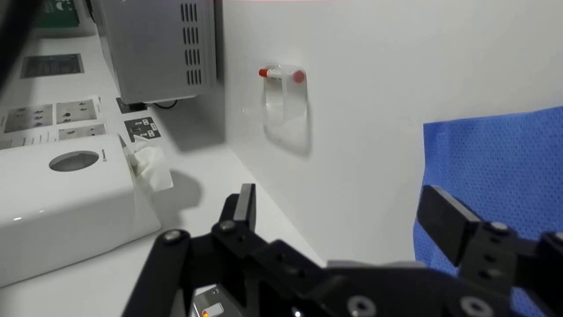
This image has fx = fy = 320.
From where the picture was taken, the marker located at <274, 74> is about 552 mm away.
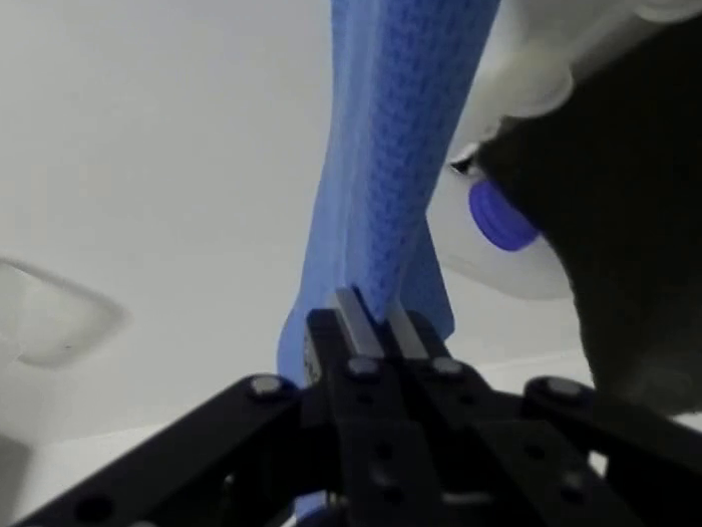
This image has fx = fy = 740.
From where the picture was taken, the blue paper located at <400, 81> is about 150 mm away.
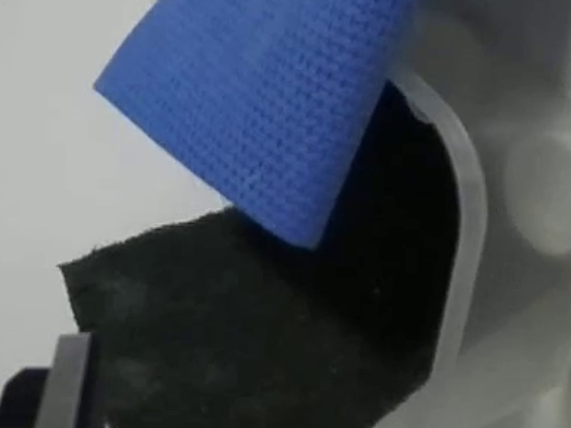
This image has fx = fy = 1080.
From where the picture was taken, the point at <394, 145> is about 281 mm away.
